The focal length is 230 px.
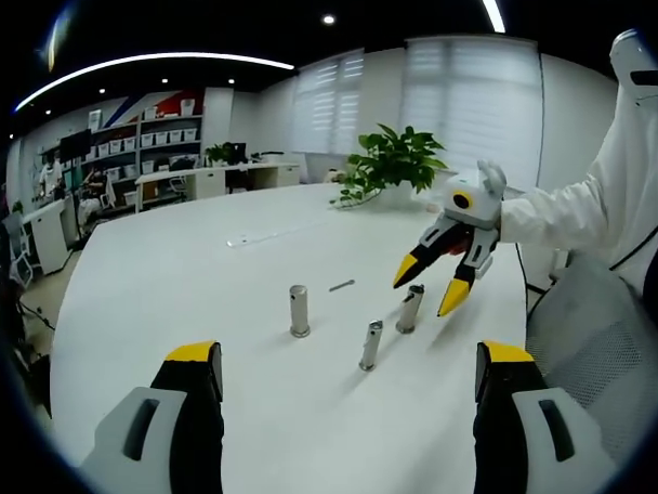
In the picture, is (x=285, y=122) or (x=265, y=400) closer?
(x=265, y=400)

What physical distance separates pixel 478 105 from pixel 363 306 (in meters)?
2.645

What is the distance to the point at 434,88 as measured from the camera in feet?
6.670

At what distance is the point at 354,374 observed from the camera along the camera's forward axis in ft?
0.720

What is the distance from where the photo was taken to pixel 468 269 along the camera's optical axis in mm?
237

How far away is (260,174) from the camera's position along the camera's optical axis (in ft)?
11.720

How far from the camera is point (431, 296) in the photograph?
1.178ft

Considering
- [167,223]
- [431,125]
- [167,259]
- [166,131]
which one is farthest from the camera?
[166,131]

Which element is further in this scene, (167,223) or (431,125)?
(431,125)

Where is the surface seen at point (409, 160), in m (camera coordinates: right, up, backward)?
(0.297, 0.323, -0.774)

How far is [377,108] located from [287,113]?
7.599 feet

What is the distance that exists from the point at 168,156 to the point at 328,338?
5.587 metres

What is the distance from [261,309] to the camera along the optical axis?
1.020 feet

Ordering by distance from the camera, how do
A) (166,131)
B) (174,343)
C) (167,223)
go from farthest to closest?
(166,131) → (167,223) → (174,343)

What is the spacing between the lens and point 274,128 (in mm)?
4550

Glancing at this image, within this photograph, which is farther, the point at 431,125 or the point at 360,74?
the point at 360,74

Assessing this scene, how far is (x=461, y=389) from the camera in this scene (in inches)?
7.34

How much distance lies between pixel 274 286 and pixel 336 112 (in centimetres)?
364.9

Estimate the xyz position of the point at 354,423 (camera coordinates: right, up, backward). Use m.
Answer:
(0.020, -0.161, -0.163)

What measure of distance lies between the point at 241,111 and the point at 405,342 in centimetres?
633.4

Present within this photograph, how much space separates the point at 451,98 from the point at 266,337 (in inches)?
112.73

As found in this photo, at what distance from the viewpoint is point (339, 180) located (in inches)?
68.56

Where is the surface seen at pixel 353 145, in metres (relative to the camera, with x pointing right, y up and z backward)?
(0.344, 1.494, -3.134)
